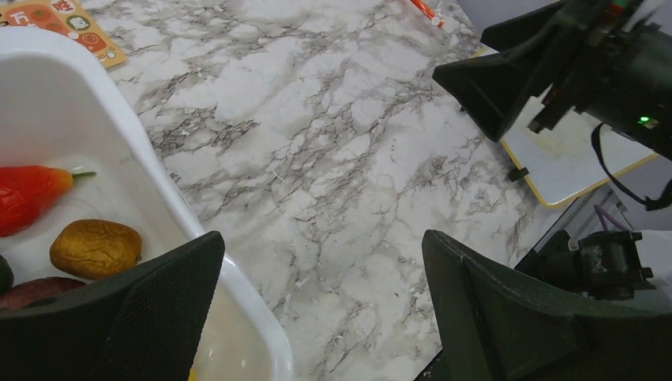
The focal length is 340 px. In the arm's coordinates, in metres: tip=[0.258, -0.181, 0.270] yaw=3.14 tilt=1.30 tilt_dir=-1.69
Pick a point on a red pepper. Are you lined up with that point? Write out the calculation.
Red pepper: pixel (33, 186)
Spot straight below the gripper: (237, 297)
Error right in the picture ~ -0.185 m
Error up in the picture ~ 0.080 m
Picture right, in the arm's axes = (cos(yaw), sin(yaw)) = (cos(3.14), sin(3.14)) = (-1.000, 0.002)
Picture up, in the arm's axes = (-sin(yaw), cos(yaw)) = (-0.002, -1.000)
Move = error right * picture right + error up * picture up = -0.185 * (-1.000, 0.002) + 0.080 * (-0.002, -1.000) = (0.185, -0.080) m
Goal = tip + move = (0.258, -0.181) + (0.185, -0.080) = (0.443, -0.261) m
Distance to move = sqrt(0.185**2 + (-0.080)**2) = 0.202 m
Lined up (within 0.02 m)? 0.202 >= 0.02, so no
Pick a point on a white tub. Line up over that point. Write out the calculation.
White tub: pixel (70, 127)
Spot straight below the gripper: (237, 297)
Error right in the picture ~ -0.167 m
Error up in the picture ~ 0.131 m
Picture right, in the arm's axes = (cos(yaw), sin(yaw)) = (cos(3.14), sin(3.14)) = (-1.000, 0.002)
Picture up, in the arm's axes = (-sin(yaw), cos(yaw)) = (-0.002, -1.000)
Move = error right * picture right + error up * picture up = -0.167 * (-1.000, 0.002) + 0.131 * (-0.002, -1.000) = (0.167, -0.131) m
Goal = tip + move = (0.258, -0.181) + (0.167, -0.131) = (0.425, -0.312) m
Distance to move = sqrt(0.167**2 + (-0.131)**2) = 0.212 m
Already lined up (within 0.02 m)? 0.212 >= 0.02, so no
